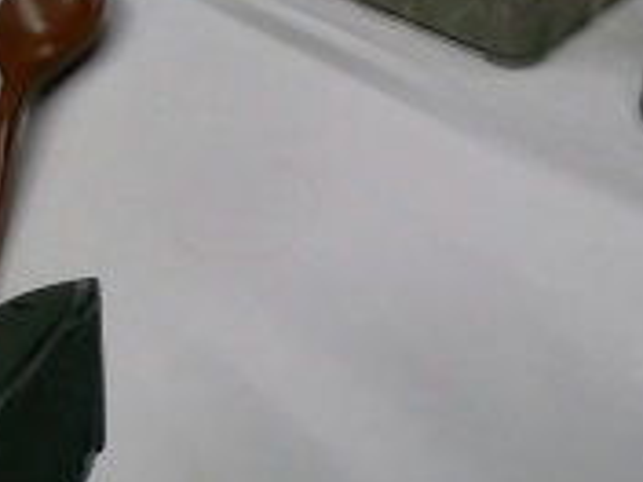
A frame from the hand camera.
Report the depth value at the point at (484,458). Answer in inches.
5.9 inches
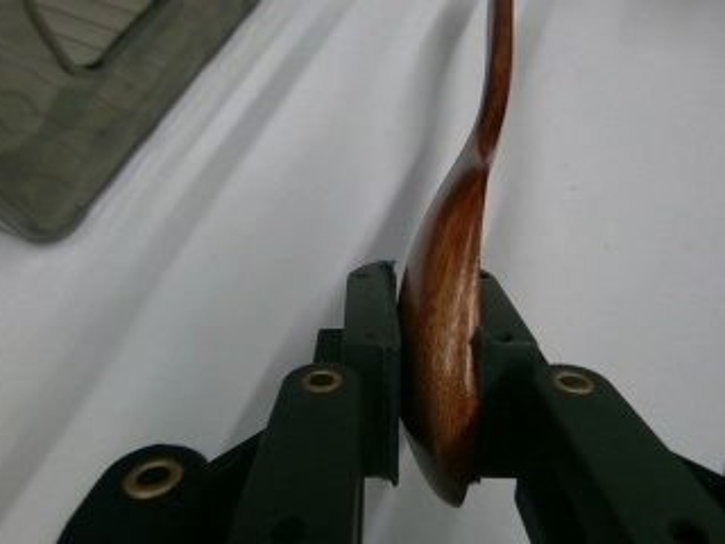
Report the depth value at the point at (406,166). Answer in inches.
6.1 inches
